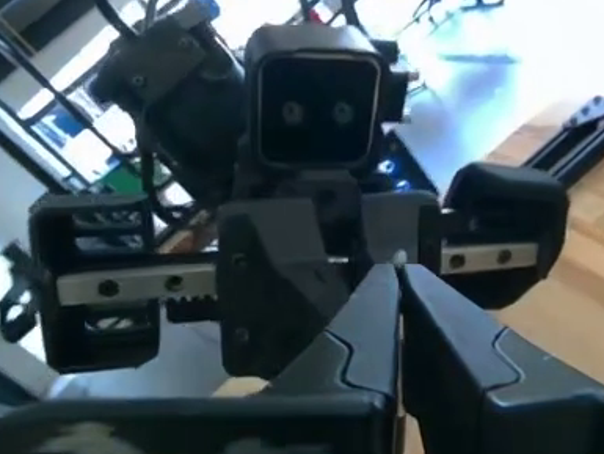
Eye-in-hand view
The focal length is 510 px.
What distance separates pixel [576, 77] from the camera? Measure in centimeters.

About 232.5cm.

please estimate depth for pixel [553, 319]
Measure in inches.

It's roughly 17.1in from the lens.

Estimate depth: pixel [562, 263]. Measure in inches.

Approximately 18.6in.

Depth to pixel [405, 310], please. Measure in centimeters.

About 9.4cm.

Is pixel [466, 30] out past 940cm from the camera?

No.

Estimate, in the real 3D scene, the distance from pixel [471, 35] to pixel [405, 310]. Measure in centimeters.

Approximately 413.6cm.

